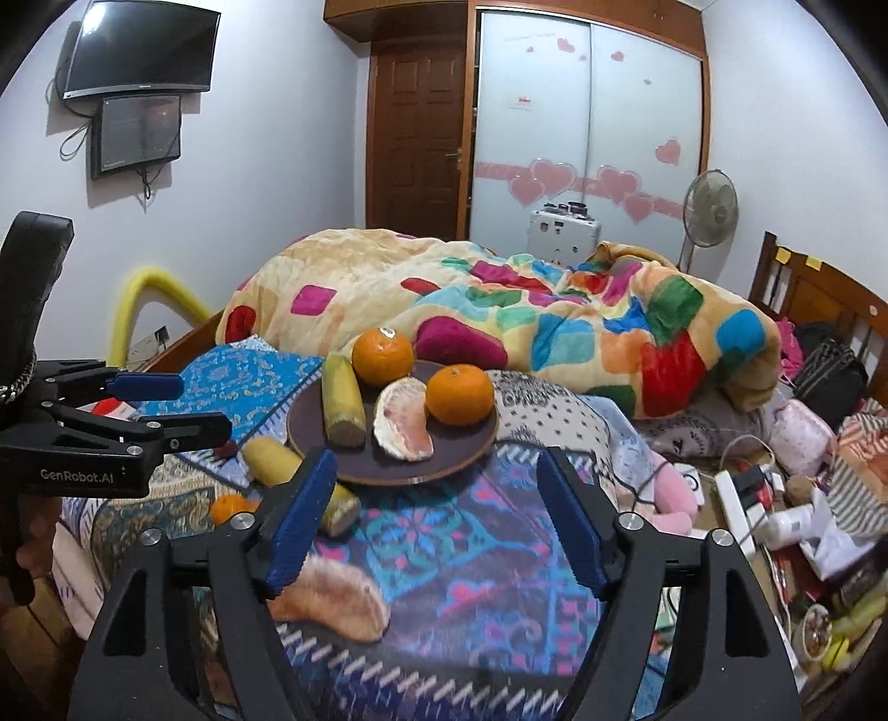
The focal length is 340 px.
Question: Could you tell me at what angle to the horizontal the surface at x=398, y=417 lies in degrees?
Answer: 18°.

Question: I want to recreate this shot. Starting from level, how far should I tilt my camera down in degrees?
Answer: 29°.

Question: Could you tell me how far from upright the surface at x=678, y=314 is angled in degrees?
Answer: 15°.

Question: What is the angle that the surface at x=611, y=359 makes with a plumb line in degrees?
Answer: 66°.

